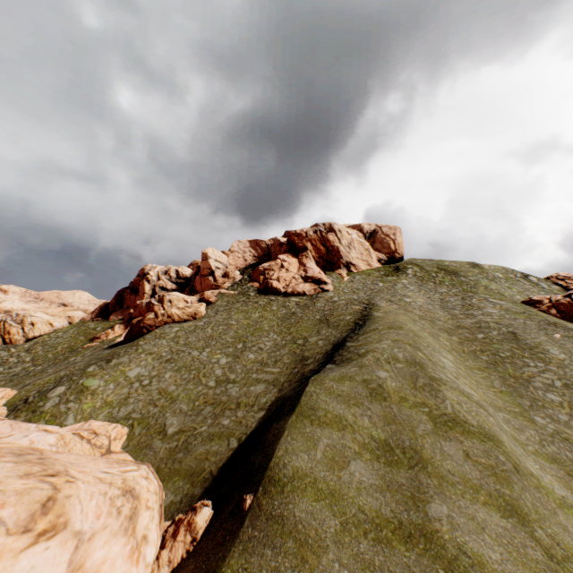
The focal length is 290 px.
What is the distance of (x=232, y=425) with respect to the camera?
66.9ft

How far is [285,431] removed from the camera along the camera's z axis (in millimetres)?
13172

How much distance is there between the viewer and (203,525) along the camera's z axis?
1114 cm

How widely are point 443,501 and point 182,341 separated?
100 ft

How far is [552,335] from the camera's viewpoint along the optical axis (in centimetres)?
2934

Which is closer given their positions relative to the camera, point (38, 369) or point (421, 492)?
point (421, 492)

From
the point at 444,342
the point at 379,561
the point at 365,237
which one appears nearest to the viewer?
the point at 379,561

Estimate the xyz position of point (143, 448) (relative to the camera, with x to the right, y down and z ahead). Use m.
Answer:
(-10.02, 11.40, 20.09)

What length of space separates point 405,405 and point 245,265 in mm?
49289

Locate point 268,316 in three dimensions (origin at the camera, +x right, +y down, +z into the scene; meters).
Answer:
(-2.59, 4.23, 40.44)

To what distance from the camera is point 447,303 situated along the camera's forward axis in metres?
41.0

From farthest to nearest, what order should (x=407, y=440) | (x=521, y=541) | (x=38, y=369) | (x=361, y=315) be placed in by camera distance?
1. (x=38, y=369)
2. (x=361, y=315)
3. (x=407, y=440)
4. (x=521, y=541)

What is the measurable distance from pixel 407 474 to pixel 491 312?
32.8m

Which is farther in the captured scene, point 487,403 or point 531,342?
point 531,342

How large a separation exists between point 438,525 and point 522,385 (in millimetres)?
17625

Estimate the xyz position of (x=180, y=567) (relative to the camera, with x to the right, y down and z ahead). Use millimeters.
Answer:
(-3700, 9789, 9992)

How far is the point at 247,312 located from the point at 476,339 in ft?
93.1

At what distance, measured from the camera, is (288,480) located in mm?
10914

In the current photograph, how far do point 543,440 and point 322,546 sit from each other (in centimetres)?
1498

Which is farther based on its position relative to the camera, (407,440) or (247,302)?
(247,302)

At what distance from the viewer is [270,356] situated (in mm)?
30234

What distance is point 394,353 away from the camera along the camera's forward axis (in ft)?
63.9

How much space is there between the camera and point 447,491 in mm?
10641
